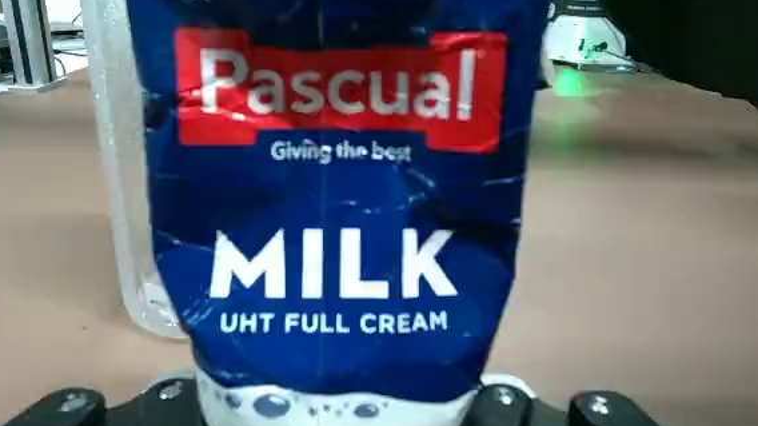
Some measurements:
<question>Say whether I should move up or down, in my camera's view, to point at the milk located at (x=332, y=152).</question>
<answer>Up.</answer>
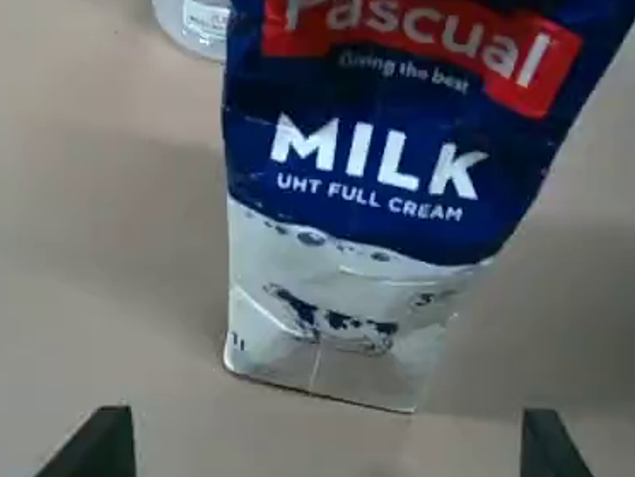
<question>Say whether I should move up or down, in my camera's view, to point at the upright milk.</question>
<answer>Up.</answer>
